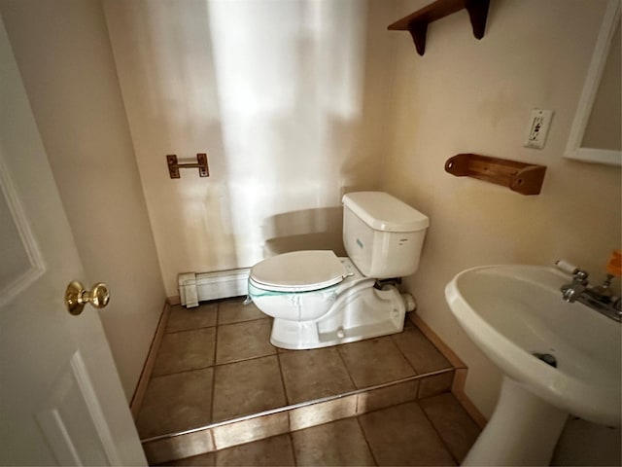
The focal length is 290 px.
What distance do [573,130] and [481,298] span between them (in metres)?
0.52

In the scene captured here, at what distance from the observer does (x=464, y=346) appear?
133 centimetres

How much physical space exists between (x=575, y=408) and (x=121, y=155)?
168 cm

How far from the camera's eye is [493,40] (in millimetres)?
1009

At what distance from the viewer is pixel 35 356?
476 mm

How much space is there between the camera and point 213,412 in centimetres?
119

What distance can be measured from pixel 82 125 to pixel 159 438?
1.15m

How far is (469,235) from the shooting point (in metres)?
1.19

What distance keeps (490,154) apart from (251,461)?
147cm

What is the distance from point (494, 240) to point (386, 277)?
49 cm

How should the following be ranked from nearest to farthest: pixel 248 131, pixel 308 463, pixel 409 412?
pixel 308 463 < pixel 409 412 < pixel 248 131

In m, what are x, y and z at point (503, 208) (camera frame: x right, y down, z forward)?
(0.68, -0.09, 1.03)

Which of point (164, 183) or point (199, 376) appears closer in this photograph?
point (199, 376)

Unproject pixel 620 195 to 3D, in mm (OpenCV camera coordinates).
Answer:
(748, -93, 707)

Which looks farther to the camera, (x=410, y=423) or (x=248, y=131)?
(x=248, y=131)

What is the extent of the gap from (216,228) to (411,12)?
1.51m

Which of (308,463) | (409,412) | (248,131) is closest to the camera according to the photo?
(308,463)

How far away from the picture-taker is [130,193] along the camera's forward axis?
138cm

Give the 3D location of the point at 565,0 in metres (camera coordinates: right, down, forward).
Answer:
(0.69, -0.63, 0.79)

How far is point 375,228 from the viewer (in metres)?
1.26

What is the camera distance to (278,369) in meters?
1.39

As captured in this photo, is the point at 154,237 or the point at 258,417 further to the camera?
the point at 154,237

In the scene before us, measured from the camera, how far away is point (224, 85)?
148 centimetres
